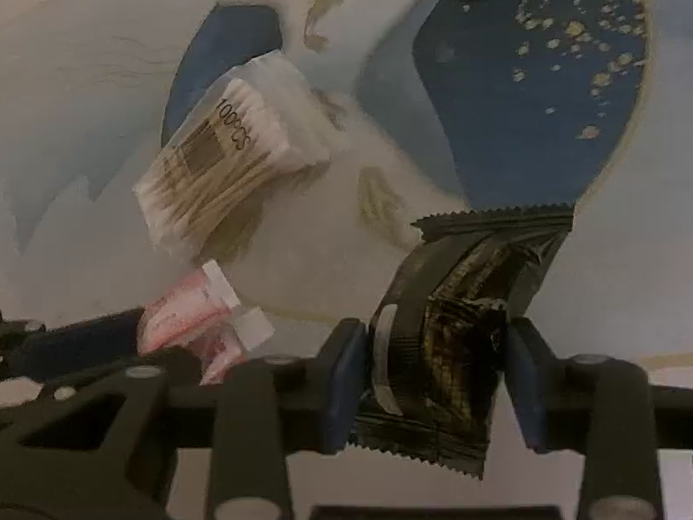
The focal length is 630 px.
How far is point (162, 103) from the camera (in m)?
0.316
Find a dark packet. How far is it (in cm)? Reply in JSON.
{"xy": [476, 269], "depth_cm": 13.9}
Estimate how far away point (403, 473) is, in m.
0.193
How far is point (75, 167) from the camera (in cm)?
32.3
